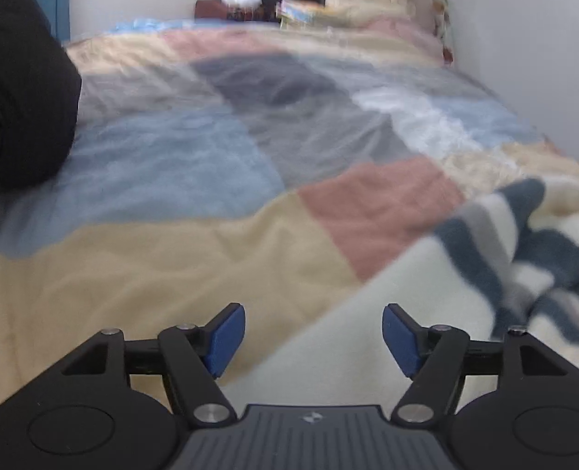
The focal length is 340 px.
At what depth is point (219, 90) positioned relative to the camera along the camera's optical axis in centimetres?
38.6

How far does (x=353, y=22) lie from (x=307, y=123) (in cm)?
137.2

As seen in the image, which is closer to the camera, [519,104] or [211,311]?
[211,311]

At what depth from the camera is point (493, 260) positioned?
23.1 centimetres

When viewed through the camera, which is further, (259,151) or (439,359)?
(259,151)

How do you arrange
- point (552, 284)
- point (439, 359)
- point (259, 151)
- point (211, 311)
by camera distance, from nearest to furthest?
1. point (439, 359)
2. point (211, 311)
3. point (552, 284)
4. point (259, 151)

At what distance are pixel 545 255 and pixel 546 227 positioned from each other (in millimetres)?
44

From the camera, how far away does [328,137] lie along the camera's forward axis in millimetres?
354

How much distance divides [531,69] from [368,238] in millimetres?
1644

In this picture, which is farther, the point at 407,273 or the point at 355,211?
the point at 355,211

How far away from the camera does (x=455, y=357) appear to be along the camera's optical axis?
0.079 m

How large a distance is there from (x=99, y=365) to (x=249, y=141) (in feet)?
0.912

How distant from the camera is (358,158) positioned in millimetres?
328

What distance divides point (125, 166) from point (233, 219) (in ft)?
0.347

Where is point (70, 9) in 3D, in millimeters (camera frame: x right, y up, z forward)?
(-1297, 1273, 1359)

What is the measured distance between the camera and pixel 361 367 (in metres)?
0.177

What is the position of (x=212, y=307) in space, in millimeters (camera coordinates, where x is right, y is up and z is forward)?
(-43, -40, 188)

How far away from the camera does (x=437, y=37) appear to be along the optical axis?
150.0 cm

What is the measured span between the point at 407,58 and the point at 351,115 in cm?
44.1

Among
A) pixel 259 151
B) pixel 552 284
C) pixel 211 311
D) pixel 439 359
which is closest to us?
pixel 439 359

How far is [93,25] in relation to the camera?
5.000 ft

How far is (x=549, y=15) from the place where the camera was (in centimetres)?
100.7

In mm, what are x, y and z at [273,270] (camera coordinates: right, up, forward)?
(-11, -22, 220)
